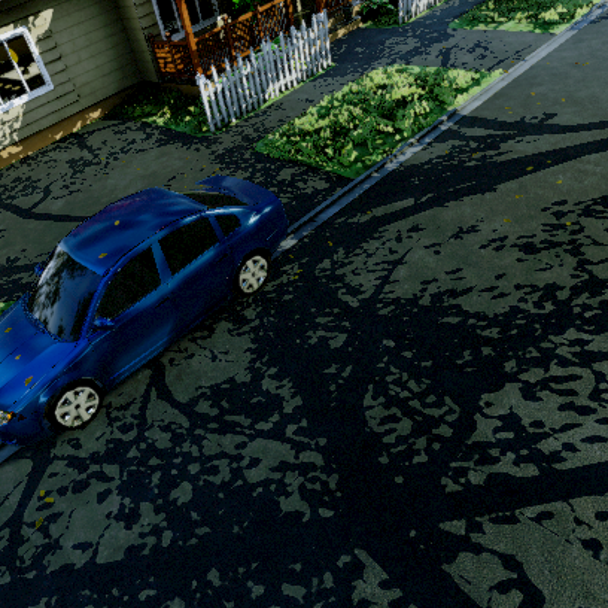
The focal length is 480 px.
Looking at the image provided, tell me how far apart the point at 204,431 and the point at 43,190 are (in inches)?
313

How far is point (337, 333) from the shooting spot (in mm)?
5694

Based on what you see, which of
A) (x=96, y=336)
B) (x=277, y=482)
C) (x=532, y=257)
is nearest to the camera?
(x=277, y=482)

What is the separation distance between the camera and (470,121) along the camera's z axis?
944cm

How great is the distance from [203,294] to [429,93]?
7329 millimetres

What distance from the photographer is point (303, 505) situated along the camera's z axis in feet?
13.4

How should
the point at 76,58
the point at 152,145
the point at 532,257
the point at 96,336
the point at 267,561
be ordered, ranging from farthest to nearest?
1. the point at 76,58
2. the point at 152,145
3. the point at 532,257
4. the point at 96,336
5. the point at 267,561

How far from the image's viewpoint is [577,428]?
4.41 metres

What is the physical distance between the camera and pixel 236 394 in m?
5.16

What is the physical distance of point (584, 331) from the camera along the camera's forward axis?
17.2 feet

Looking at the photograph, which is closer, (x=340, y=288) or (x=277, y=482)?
(x=277, y=482)

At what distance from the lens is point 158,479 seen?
4429 millimetres

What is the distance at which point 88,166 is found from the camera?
10571 mm

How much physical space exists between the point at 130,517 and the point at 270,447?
1491 millimetres

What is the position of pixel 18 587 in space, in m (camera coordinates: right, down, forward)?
(-2.55, 2.53, 3.71)

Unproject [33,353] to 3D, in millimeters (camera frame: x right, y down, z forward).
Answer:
(-2907, 530, 4717)

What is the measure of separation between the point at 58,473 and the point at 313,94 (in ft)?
32.6

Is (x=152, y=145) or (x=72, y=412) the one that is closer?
(x=72, y=412)

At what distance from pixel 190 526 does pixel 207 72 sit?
11405mm

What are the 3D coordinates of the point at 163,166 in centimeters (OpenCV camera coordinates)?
(-302, -287, 1004)

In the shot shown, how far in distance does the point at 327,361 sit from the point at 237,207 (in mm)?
2181

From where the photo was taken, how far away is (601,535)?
146 inches

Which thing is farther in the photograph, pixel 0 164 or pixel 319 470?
pixel 0 164
